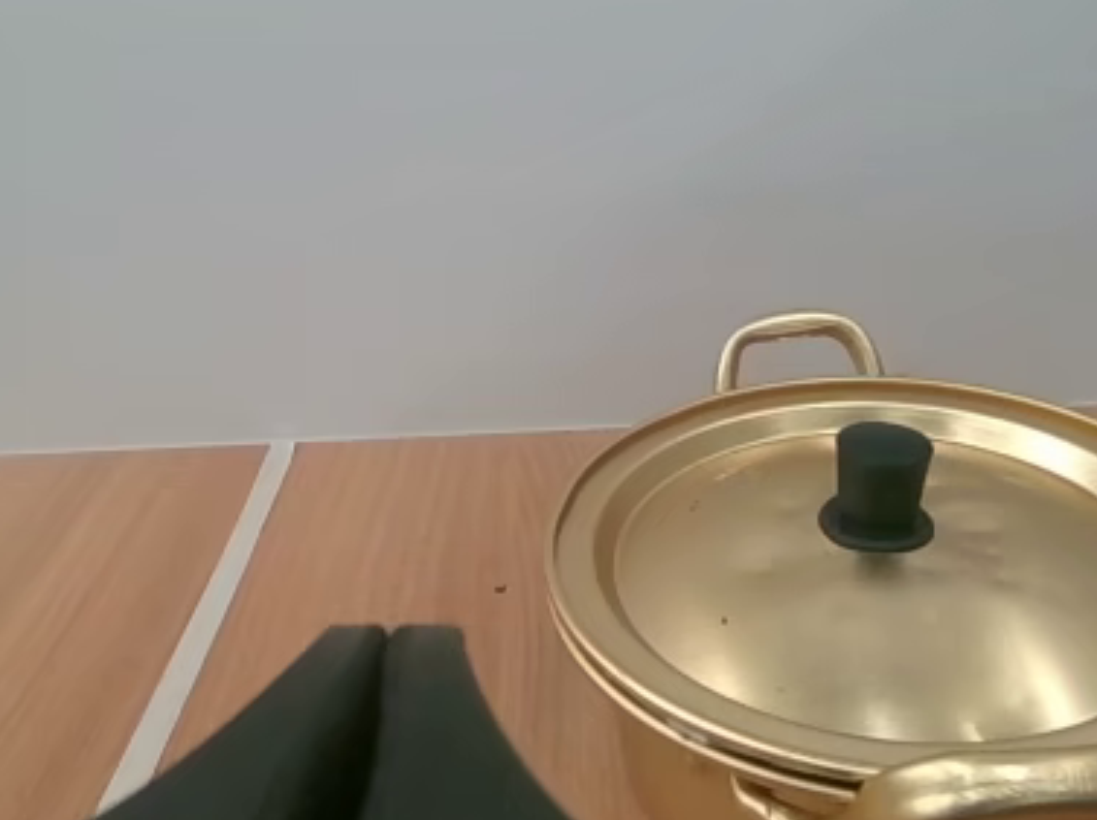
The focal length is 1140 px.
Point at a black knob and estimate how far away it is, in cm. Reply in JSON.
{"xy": [874, 487], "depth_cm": 26.7}
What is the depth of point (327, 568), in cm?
41.9
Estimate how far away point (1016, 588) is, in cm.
25.7
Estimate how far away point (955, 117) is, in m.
0.434
